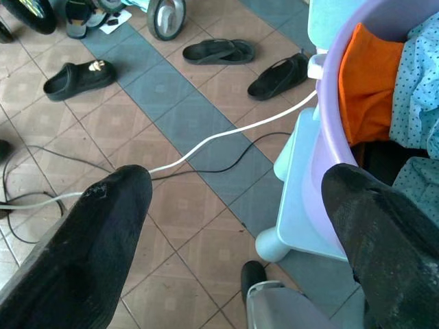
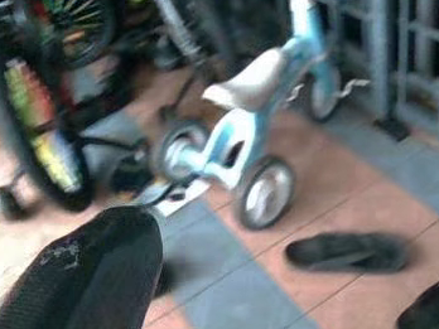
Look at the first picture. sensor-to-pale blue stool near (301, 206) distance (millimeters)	515
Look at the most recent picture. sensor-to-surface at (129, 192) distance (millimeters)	1309
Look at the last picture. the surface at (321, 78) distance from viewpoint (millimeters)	1271
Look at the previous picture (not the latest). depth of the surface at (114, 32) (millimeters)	1063
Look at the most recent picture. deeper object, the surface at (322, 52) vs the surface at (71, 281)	surface at (322, 52)
